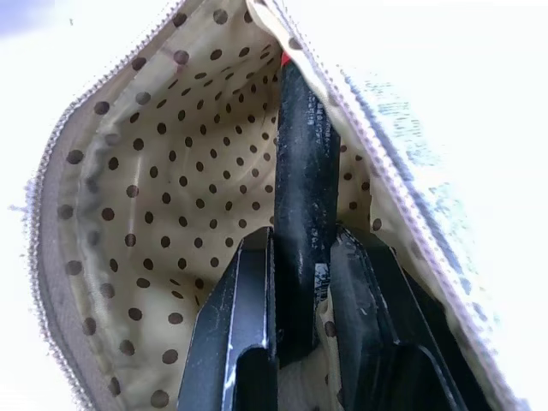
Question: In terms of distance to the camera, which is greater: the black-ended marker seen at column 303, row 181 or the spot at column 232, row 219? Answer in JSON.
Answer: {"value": "spot at column 232, row 219"}

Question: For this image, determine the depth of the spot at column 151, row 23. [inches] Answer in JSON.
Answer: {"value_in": 3.0}

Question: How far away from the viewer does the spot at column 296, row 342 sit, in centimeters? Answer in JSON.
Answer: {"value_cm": 8.6}

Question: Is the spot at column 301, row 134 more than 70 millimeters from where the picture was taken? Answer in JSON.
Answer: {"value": true}

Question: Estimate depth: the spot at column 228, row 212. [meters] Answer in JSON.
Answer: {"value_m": 0.125}

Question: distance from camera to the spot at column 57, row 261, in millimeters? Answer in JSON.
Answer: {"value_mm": 72}

